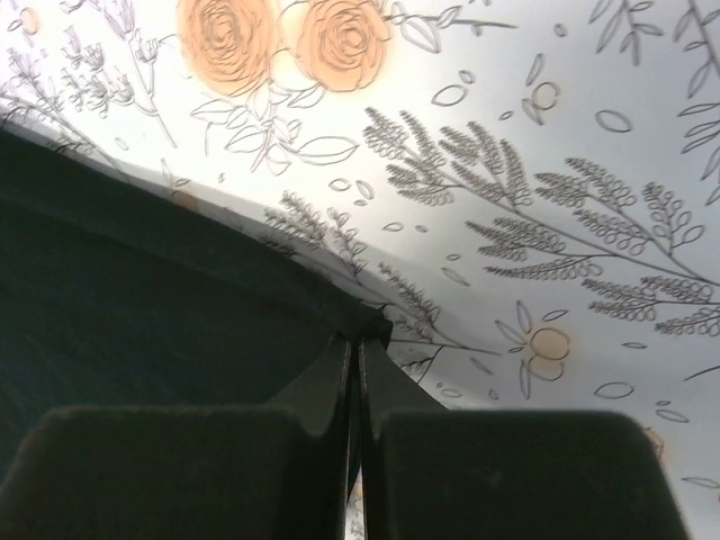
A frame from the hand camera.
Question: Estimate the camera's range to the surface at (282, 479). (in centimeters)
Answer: Approximately 3.6 cm.

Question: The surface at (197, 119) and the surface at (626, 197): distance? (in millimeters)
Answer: Around 134 mm, point to point.

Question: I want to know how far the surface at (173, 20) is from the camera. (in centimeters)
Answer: It's 14.3 cm away.

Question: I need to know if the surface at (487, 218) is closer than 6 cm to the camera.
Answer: No

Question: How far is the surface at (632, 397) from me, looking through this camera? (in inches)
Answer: I'd estimate 4.8 in.

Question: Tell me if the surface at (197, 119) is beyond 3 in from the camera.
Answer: Yes

